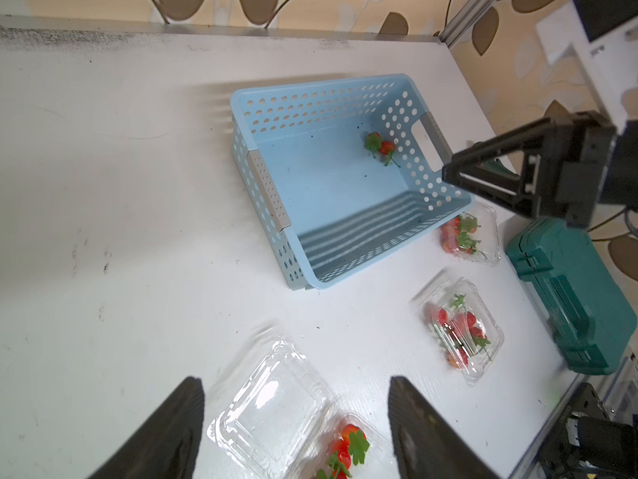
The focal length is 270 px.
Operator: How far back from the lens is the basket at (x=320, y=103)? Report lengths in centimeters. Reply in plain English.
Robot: Somewhere near 36 cm.
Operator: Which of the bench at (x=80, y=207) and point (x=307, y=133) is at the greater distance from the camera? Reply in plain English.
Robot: Point (x=307, y=133) is the more distant one.
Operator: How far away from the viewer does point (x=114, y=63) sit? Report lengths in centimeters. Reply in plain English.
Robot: 30 cm, roughly.
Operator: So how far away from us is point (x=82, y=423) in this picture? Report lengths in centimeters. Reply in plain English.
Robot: It's roughly 21 cm from the lens.
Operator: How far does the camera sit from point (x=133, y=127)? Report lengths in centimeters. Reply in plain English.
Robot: 29 cm or so.
